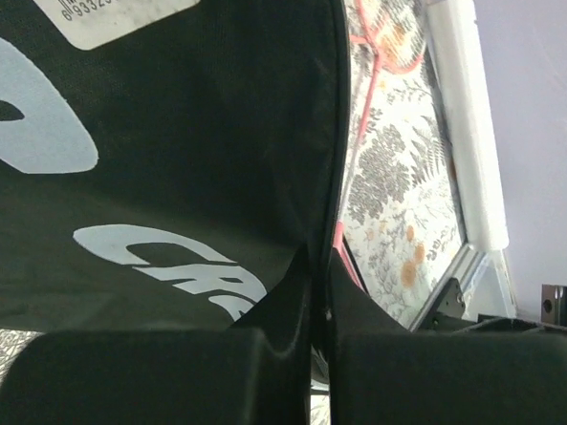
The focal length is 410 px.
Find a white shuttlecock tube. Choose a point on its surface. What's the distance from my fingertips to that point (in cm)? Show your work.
Where the fingertips would meet: pixel (321, 251), depth ≈ 14.9 cm
White shuttlecock tube: pixel (452, 16), depth ≈ 55.7 cm
Ahead = object depth - fingertip depth = 55.7 - 14.9 = 40.8 cm
Right of the fingertips ≈ 17.3 cm
Down from the fingertips ≈ -26.9 cm
Straight-line distance = sqrt(ahead^2 + right^2 + down^2) = sqrt(40.8^2 + 17.3^2 + (-26.9)^2) = 51.8 cm
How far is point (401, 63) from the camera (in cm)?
56.5
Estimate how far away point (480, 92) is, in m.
0.592
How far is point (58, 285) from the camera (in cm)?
22.5
